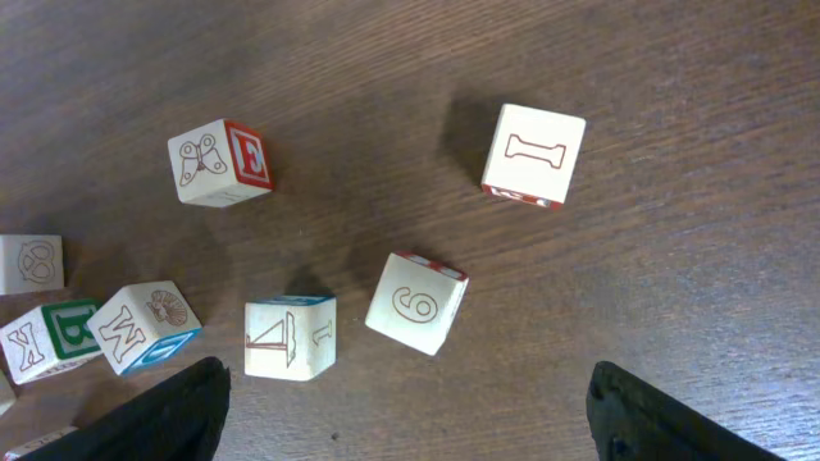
If the gripper's shell got scuffed by the pale cube near column 221, row 167, which side, left or right in the camera's view, would the scuff least likely be on? -> right
A card covers exactly one half of the image, right or left. Which half must it be if the sketch cube near column 144, row 325 is showing? -> right
Is the gripper's horizontal pixel coordinate larger or smaller than the pale cube near column 221, row 167's, when x is measured from the left edge of the camera image? -> larger
To push the block near column 423, row 287 closer to the sketch cube near column 144, row 325, which way in the camera image should the gripper shove it, left or right? -> left
